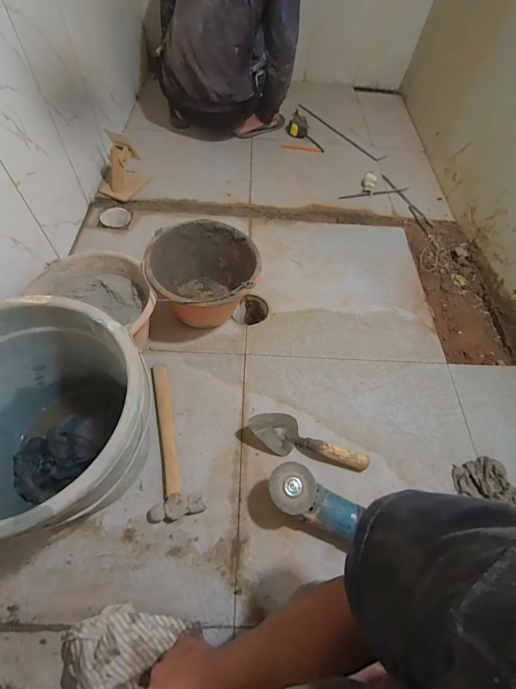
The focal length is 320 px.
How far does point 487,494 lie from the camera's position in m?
0.637

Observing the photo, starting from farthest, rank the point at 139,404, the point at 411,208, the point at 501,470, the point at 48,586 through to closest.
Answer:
the point at 411,208, the point at 501,470, the point at 48,586, the point at 139,404

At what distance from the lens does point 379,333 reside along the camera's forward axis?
0.845 m

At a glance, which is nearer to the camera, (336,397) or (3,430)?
(3,430)

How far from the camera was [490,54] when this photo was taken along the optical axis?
123.4 cm

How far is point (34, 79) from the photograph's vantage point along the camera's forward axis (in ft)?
2.381

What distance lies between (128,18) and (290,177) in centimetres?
102.0

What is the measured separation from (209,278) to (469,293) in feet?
2.636

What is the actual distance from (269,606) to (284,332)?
1.820ft

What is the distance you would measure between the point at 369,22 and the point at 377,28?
0.051 metres

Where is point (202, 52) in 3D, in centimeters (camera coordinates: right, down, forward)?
(-17.6, -91.9, 101.8)

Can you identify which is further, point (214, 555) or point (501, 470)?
point (501, 470)

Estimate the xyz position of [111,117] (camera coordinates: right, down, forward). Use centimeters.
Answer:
(-53.3, -82.2, 117.0)

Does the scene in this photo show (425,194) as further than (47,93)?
Yes

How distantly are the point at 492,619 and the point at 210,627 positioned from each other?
0.524 m

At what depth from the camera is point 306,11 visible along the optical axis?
5.301 ft

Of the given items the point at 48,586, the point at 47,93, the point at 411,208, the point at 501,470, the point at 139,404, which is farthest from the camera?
the point at 411,208

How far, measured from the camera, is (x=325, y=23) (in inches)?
64.78

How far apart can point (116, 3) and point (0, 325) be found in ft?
4.807

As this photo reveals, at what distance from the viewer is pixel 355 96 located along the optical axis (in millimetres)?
1666

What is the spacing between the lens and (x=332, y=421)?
711 mm

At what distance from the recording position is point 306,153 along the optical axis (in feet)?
4.196

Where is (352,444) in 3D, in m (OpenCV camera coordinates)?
(0.201, 0.213, 0.687)
